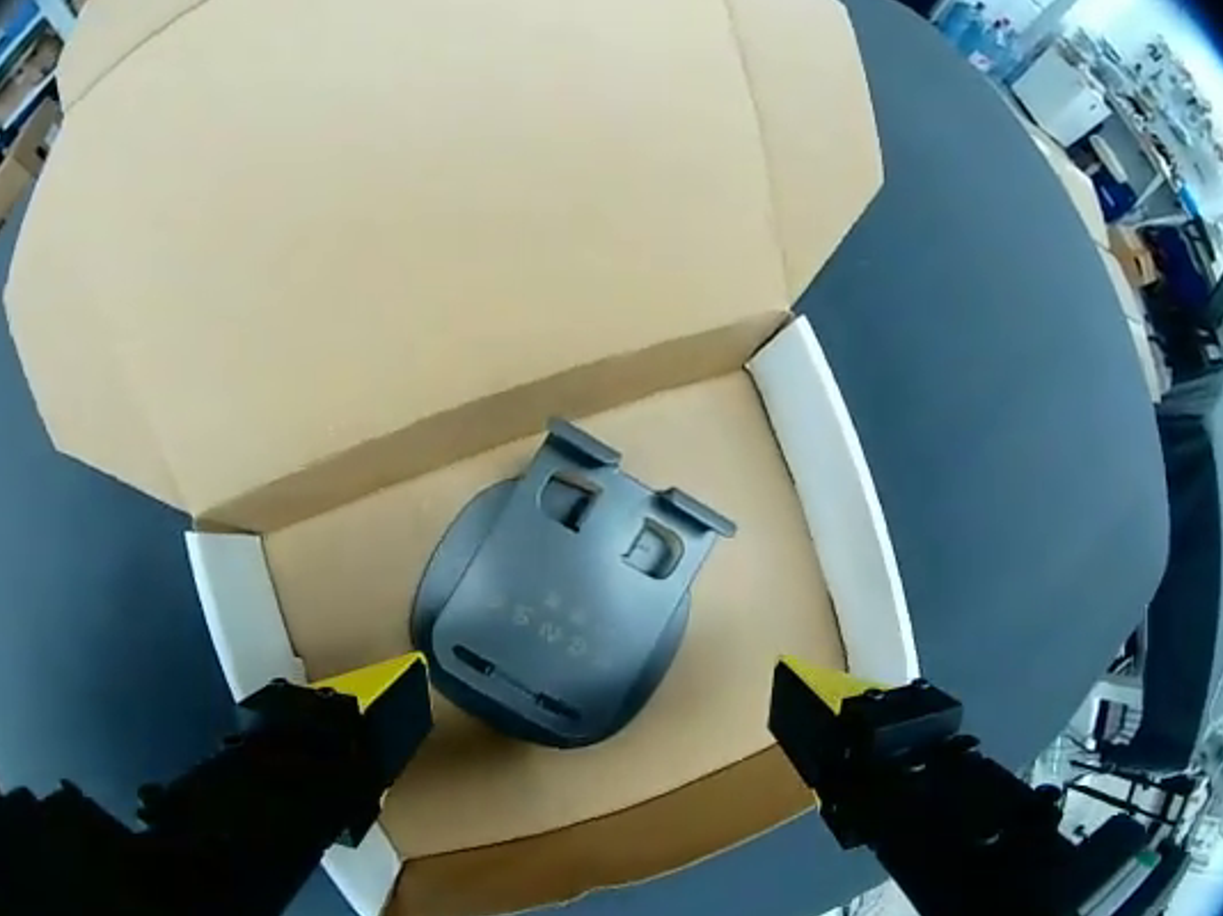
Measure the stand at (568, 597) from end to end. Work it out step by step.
Real span ≈ 8.2 cm
Opposite edges: (449, 525), (672, 661)
Span in pixels = √((672 - 449)² + (661 - 525)²) = 261 px
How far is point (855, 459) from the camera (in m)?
0.12
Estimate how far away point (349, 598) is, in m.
0.14
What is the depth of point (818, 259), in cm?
11.5
